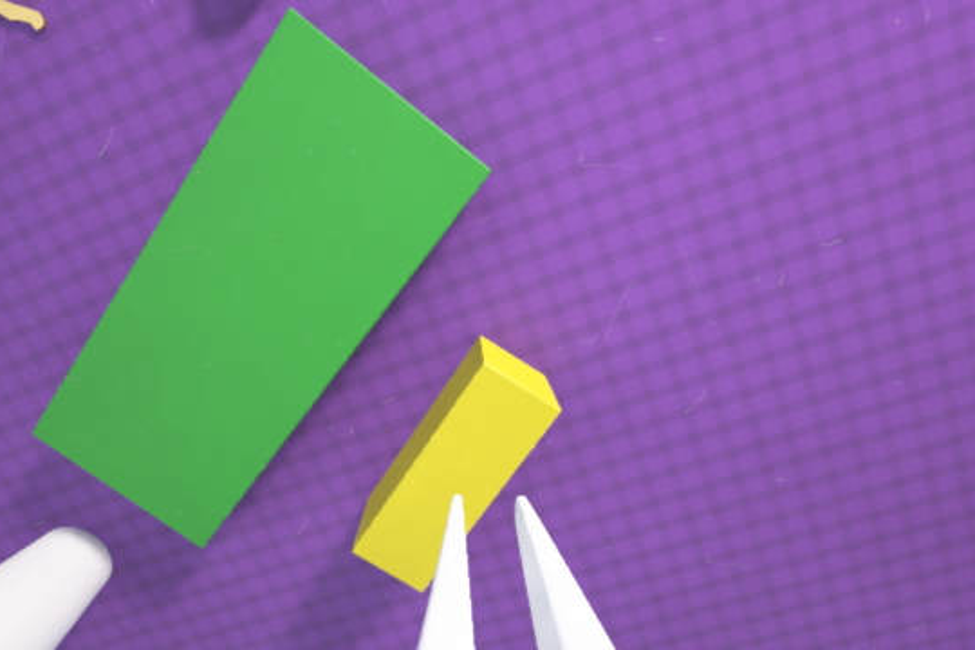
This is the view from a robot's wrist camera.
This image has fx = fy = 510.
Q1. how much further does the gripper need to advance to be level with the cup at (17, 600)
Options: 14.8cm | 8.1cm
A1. 8.1cm

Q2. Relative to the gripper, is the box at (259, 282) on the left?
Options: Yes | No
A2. Yes

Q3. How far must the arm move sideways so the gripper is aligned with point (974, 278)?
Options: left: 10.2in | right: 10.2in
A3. right: 10.2in

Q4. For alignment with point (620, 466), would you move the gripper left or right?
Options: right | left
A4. right

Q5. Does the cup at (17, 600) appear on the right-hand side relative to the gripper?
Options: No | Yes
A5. No

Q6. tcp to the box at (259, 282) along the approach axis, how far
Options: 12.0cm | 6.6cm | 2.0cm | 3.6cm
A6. 12.0cm

